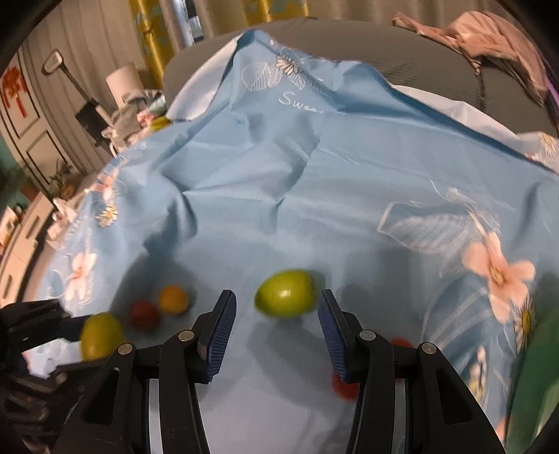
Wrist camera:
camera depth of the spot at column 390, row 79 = 262 millimeters
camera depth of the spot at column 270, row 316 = 151 millimeters
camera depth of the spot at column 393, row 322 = 130 millimeters
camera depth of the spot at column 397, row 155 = 231 millimeters
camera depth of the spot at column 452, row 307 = 109 millimeters
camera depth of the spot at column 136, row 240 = 177 millimeters
